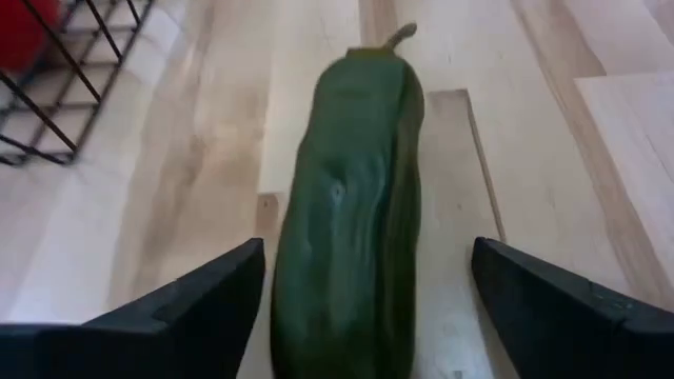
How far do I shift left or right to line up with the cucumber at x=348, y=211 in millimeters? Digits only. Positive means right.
-8
